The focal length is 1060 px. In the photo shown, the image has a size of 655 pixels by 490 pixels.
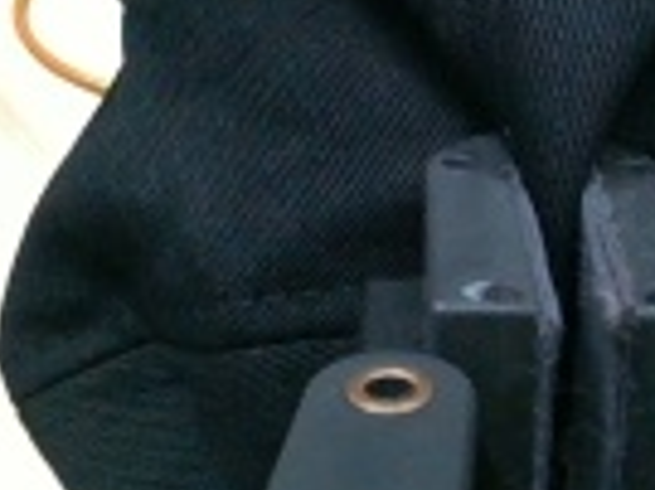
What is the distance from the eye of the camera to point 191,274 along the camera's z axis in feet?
0.351

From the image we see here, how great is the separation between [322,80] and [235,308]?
0.024m

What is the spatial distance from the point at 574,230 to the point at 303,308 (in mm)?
27

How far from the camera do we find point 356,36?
0.339 ft

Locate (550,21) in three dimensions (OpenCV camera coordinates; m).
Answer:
(0.019, -0.019, 0.088)

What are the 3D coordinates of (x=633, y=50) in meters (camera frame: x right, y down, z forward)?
(0.026, -0.016, 0.086)

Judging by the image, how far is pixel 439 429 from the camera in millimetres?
66

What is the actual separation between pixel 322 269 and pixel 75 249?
31 mm

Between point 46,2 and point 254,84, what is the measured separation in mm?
393

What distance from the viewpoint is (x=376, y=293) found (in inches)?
3.73

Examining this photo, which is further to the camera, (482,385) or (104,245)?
(104,245)

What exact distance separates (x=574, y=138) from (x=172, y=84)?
0.160 feet

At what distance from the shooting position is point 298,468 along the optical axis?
6.3cm

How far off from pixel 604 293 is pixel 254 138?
0.043 m

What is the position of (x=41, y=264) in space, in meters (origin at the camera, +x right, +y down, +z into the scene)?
(-0.031, 0.002, 0.120)

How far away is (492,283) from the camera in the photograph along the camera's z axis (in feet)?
0.253

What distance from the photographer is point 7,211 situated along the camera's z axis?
370 mm

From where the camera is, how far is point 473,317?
0.245 ft

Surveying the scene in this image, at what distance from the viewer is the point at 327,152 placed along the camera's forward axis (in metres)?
0.103
